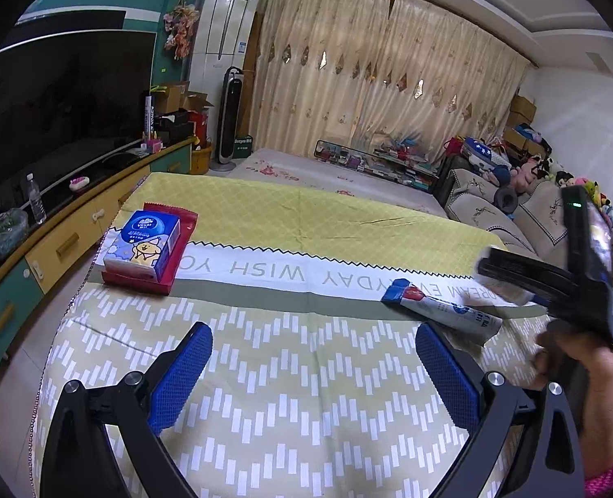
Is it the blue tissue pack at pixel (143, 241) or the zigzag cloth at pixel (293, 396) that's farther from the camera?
blue tissue pack
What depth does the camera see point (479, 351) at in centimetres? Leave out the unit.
19.5
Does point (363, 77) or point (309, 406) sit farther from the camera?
point (363, 77)
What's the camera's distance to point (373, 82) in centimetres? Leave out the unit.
216.8
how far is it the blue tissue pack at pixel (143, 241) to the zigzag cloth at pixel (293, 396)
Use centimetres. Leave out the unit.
17.1
